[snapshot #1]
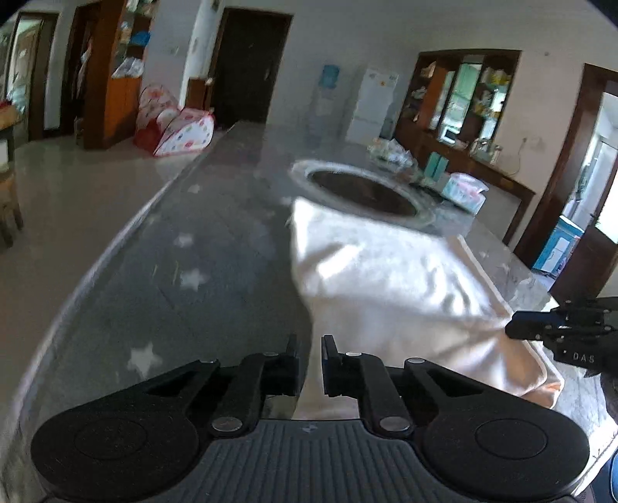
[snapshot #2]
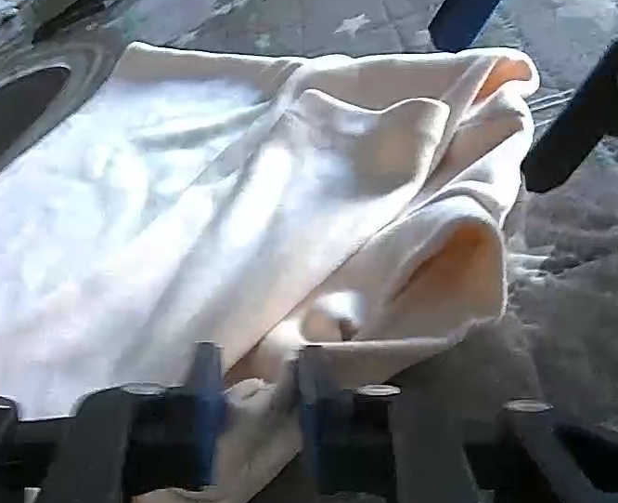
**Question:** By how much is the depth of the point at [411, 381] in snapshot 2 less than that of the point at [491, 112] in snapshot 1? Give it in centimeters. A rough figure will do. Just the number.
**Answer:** 214

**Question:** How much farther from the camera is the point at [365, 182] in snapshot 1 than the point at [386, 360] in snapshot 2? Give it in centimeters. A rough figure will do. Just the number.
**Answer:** 46

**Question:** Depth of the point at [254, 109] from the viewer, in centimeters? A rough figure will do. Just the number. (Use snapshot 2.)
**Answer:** 34

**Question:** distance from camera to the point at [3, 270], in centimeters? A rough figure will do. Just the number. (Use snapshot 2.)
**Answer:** 32

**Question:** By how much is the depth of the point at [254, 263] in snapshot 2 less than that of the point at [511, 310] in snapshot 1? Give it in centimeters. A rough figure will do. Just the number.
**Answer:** 10

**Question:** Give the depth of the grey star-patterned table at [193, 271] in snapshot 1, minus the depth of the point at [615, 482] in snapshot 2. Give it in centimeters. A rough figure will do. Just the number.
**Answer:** 16

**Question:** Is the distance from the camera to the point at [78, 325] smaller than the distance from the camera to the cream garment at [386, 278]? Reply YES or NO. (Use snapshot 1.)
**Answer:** YES

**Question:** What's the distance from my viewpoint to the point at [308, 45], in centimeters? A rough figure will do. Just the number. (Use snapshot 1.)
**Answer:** 332

